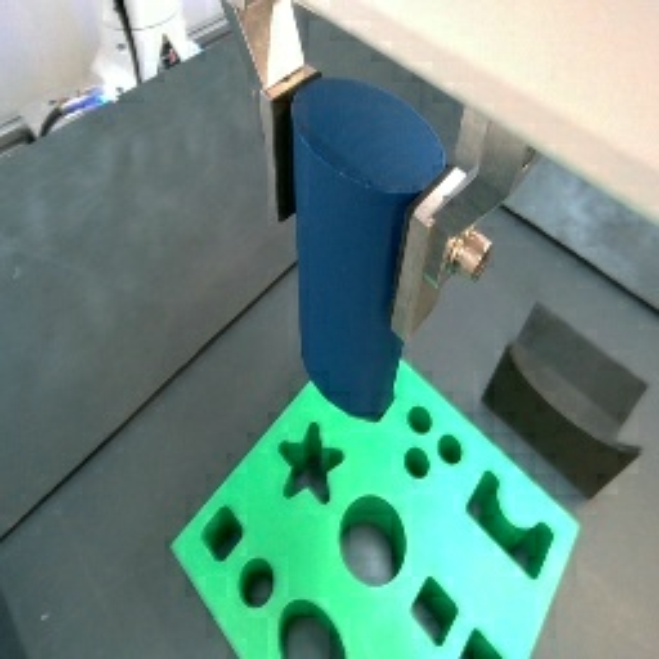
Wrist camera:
### How much further from the camera does the surface at <209, 88> appear to be than the green block at <389, 529> (cm)? Format: JSON
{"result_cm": 9}

### Tell me which of the surface at <608, 601> and the surface at <603, 423> sits nearer to the lens. Format: JSON
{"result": "surface at <608, 601>"}

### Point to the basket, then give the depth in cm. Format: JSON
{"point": null, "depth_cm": null}

